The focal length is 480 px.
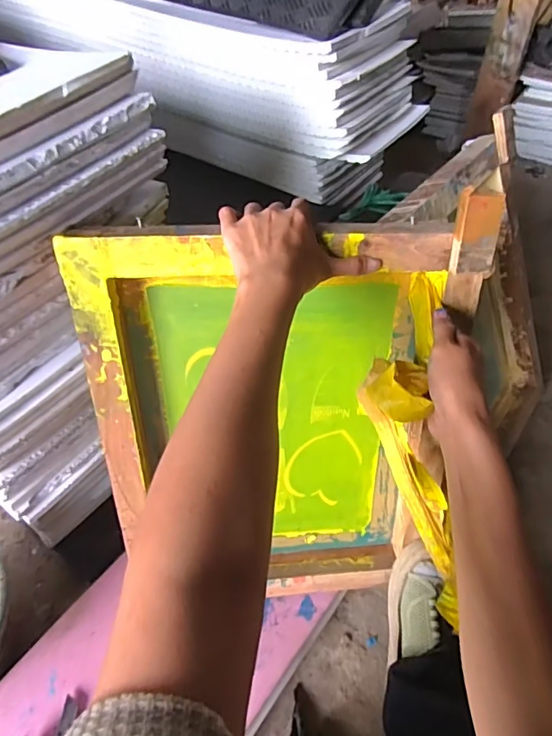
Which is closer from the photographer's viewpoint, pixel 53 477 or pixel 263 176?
pixel 53 477

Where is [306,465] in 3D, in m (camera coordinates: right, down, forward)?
(0.039, 0.118, 0.586)

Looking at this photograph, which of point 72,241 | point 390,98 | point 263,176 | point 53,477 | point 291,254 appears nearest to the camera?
point 291,254

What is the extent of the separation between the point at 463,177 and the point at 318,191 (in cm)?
24.0

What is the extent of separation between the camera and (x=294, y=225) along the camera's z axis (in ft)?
1.261

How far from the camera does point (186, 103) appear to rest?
2.731 ft

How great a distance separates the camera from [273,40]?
640 millimetres

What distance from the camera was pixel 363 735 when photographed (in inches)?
22.99

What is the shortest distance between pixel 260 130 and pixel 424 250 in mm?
464

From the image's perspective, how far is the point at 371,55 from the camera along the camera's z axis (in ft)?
2.156

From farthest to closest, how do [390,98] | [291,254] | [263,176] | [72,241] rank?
1. [263,176]
2. [390,98]
3. [72,241]
4. [291,254]

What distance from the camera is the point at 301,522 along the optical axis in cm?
62.9

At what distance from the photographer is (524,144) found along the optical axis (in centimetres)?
142.3

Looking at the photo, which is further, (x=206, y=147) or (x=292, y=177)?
(x=206, y=147)

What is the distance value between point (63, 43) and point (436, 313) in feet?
3.163

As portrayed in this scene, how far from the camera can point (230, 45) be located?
693 millimetres

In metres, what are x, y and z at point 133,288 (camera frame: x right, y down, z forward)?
(-0.135, -0.076, 0.463)

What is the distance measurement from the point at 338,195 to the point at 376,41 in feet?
0.762

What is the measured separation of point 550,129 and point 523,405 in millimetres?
1002

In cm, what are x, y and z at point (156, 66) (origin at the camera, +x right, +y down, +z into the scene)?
(-19.7, -50.5, 80.3)

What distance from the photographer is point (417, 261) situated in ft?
1.400

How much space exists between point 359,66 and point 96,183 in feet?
1.412

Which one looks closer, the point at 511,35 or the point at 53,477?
the point at 53,477
